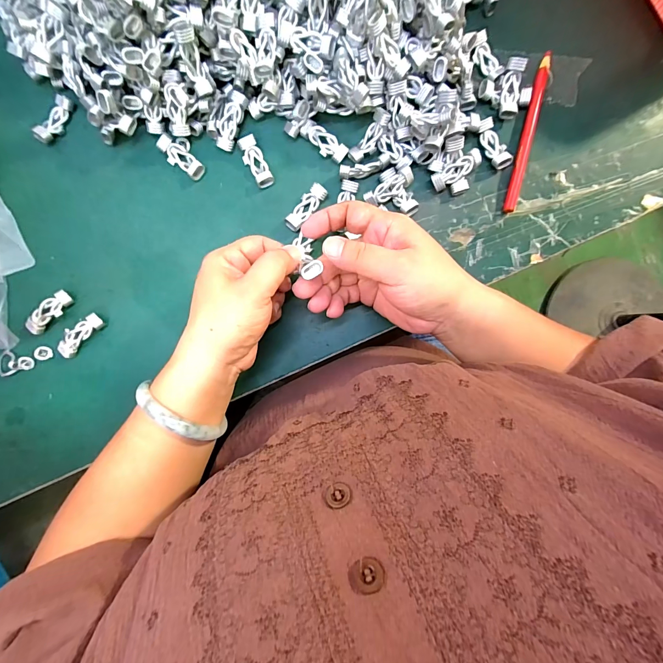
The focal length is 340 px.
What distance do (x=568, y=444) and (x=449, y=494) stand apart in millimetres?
59

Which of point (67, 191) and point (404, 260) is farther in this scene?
point (67, 191)

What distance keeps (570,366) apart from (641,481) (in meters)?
0.124

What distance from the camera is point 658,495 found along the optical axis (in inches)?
5.14

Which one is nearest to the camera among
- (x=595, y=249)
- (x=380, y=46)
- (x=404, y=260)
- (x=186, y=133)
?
(x=404, y=260)

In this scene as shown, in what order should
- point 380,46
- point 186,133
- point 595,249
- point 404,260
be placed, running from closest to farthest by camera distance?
point 404,260, point 380,46, point 186,133, point 595,249

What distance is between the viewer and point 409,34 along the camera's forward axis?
26.4cm

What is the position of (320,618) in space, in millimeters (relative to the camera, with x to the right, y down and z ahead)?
(-4, 113, 133)

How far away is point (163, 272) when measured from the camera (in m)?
0.305

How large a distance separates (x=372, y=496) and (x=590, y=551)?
87 millimetres

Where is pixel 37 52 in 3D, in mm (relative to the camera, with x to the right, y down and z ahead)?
(-240, -228, 275)

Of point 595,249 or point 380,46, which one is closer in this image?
point 380,46

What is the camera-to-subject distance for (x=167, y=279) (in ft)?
1.001

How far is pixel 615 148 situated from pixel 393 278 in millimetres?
256

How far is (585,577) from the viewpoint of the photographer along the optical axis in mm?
124

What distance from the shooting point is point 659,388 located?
0.591 ft

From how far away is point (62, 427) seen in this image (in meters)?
0.305

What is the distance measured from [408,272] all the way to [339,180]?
0.135m

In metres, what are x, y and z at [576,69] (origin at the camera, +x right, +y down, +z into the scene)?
(0.215, -0.230, 0.296)

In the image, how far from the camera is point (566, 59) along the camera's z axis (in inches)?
11.71

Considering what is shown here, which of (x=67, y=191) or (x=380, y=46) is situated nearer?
(x=380, y=46)

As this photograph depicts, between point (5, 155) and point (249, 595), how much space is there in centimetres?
41.2

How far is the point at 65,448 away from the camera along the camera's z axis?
30.6 centimetres
